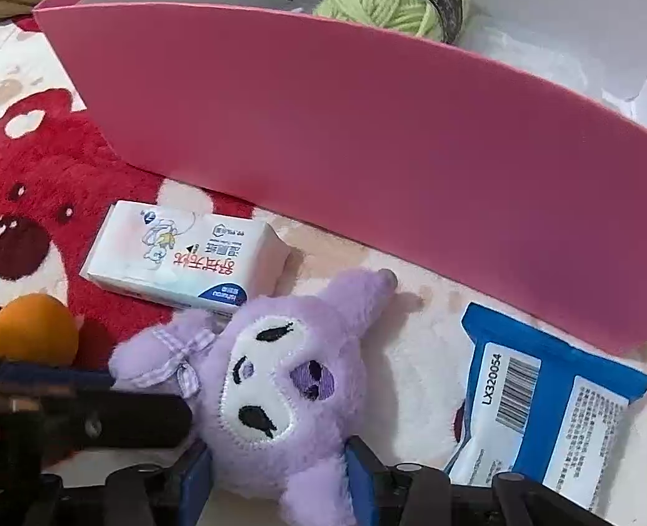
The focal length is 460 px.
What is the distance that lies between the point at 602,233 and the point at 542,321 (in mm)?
66

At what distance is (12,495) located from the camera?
0.233 ft

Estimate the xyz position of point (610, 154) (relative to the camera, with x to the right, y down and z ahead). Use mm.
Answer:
(79, -33, 108)

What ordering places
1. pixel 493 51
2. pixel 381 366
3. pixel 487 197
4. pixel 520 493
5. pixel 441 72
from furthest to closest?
pixel 493 51
pixel 381 366
pixel 487 197
pixel 441 72
pixel 520 493

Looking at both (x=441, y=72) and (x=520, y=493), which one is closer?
(x=520, y=493)

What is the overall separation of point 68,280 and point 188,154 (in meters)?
0.086

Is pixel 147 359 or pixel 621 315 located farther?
pixel 621 315

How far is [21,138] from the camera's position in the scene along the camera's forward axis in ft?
0.893

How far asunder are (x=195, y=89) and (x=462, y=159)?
0.101m

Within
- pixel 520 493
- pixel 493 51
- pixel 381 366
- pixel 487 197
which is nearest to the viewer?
pixel 520 493

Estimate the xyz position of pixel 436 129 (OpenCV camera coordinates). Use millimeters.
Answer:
(35, -42, 136)

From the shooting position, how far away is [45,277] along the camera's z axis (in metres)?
0.208

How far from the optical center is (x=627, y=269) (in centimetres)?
13.6

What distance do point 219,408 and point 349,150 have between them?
0.098 m

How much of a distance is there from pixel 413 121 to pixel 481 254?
0.208ft

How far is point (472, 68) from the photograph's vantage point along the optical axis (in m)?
0.112

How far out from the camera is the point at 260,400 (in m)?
0.122

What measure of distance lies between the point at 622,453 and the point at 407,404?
98 millimetres

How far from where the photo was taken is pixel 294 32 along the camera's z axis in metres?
0.127

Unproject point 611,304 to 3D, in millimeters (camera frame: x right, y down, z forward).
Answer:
(111, 11, 154)

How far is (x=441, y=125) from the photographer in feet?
0.440

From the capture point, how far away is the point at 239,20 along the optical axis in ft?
0.428

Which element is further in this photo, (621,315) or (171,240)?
(171,240)
